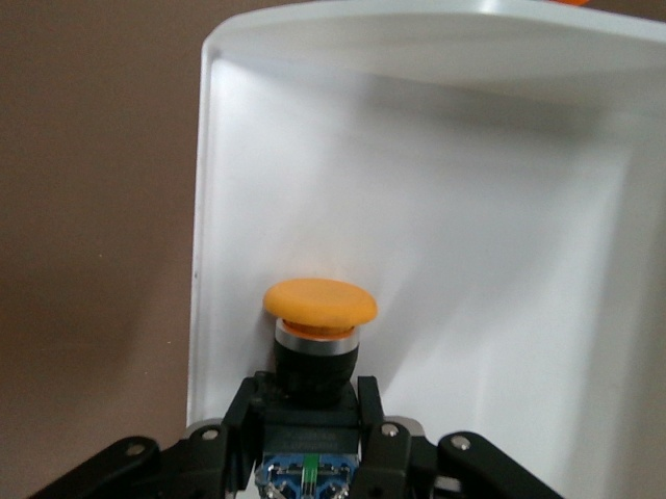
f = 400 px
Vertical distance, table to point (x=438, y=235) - 20.7 cm
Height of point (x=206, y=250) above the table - 20.2 cm
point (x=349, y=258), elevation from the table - 20.5 cm
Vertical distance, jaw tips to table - 21.2 cm
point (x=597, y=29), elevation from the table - 26.3 cm
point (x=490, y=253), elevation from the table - 20.7 cm
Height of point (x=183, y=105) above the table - 0.0 cm
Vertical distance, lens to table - 36.2 cm
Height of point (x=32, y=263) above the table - 0.0 cm
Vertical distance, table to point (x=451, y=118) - 20.7 cm
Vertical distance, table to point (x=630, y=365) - 21.6 cm
